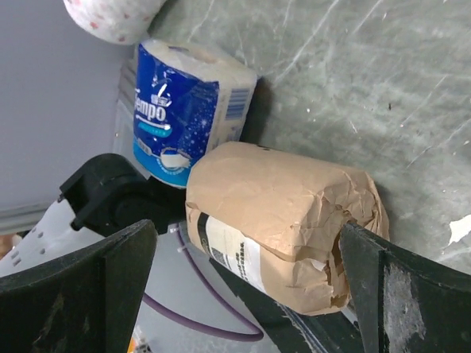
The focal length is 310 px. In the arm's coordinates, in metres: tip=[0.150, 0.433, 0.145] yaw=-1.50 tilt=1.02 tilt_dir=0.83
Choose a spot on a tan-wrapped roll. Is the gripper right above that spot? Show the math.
Tan-wrapped roll: at (268, 211)
Going straight down, the gripper lands at: (314, 206)
Error right in the image ≈ -0.024 m
Error up in the image ≈ -0.005 m
Image right, in the arm's axes = (cos(yaw), sin(yaw)) = (cos(-1.50), sin(-1.50)) = (0.071, -0.997)
Image up, in the arm's axes = (-sin(yaw), cos(yaw)) = (0.997, 0.071)
Move = error right × image right + error up × image up = -0.024 × (0.071, -0.997) + (-0.005) × (0.997, 0.071) = (-0.007, 0.024) m
Goal = tip + move = (0.150, 0.433) + (-0.007, 0.024) = (0.143, 0.457) m
Distance to move = √((-0.007)² + 0.024²) = 0.025 m
Lined up (within 0.02 m)? 0.025 ≥ 0.02, so no
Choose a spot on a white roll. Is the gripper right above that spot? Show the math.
White roll: at (119, 21)
Going straight down, the gripper lands at: (314, 206)
Error right in the image ≈ -0.321 m
Error up in the image ≈ 0.166 m
Image right, in the arm's axes = (cos(yaw), sin(yaw)) = (cos(-1.50), sin(-1.50)) = (0.071, -0.997)
Image up, in the arm's axes = (-sin(yaw), cos(yaw)) = (0.997, 0.071)
Move = error right × image right + error up × image up = -0.321 × (0.071, -0.997) + 0.166 × (0.997, 0.071) = (0.143, 0.332) m
Goal = tip + move = (0.150, 0.433) + (0.143, 0.332) = (0.293, 0.765) m
Distance to move = √(0.143² + 0.332²) = 0.361 m
Lined up (within 0.02 m)? 0.361 ≥ 0.02, so no
